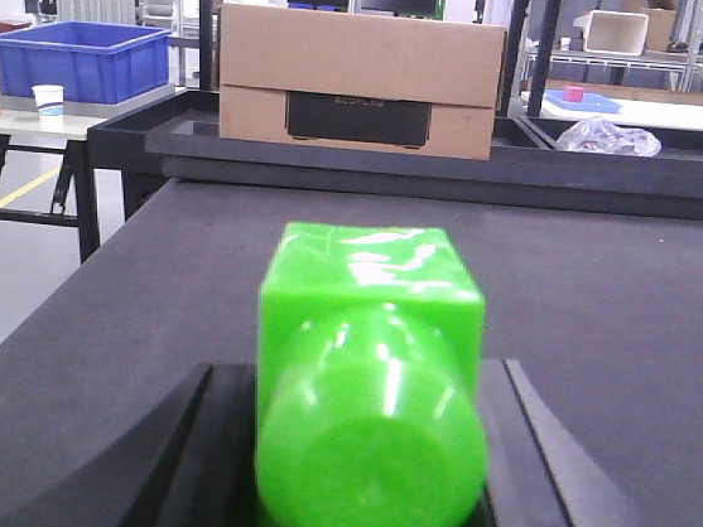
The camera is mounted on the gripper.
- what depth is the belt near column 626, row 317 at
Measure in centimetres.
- about 71.2 cm
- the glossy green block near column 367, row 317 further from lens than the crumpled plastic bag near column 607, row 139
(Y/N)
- N
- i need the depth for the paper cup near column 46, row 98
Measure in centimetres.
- about 139.8 cm
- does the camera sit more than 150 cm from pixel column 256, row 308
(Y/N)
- N
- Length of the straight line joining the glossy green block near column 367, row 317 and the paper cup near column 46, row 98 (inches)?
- about 60.3 in
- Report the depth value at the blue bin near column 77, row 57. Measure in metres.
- about 1.449 m
